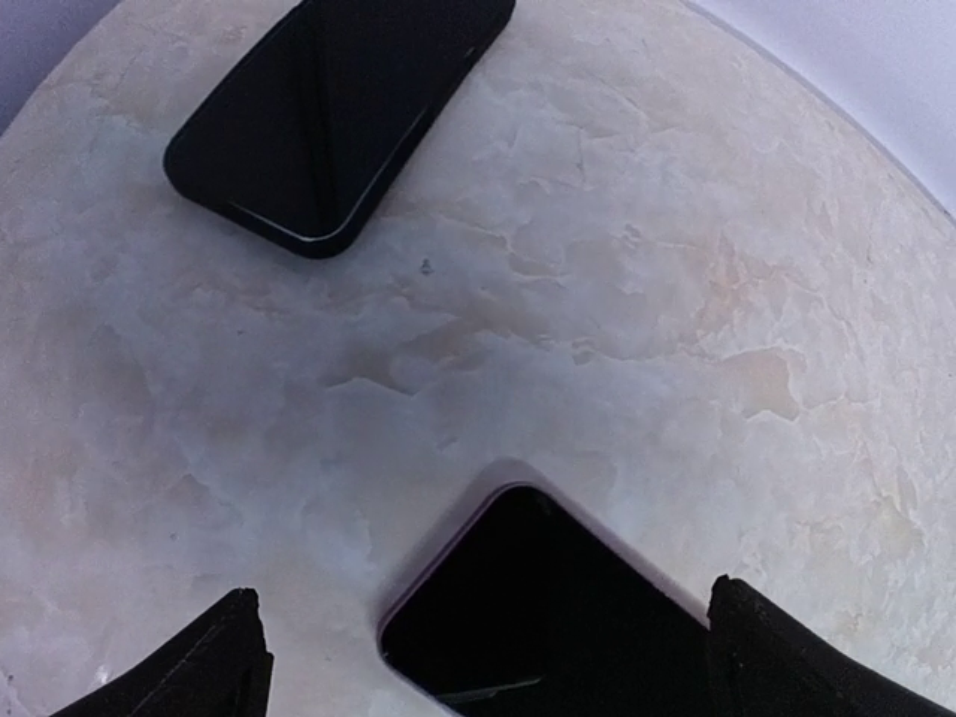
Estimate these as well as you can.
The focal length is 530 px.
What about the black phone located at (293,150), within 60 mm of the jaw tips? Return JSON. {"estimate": false}
